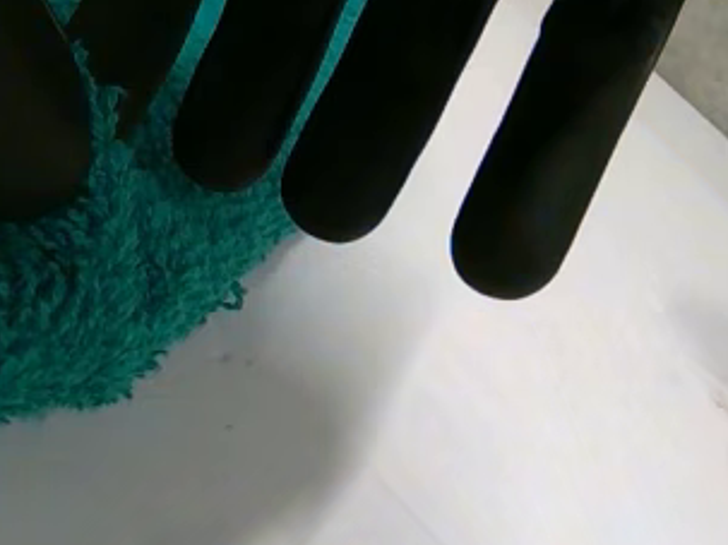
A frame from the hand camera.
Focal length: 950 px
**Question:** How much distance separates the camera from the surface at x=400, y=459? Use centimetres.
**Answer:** Approximately 18.1 cm.

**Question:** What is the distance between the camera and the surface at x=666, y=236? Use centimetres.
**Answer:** It's roughly 38.3 cm from the lens.

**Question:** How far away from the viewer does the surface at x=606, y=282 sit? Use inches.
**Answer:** 12.1 in or so.

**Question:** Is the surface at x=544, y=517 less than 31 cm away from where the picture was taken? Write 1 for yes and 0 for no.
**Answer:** 1

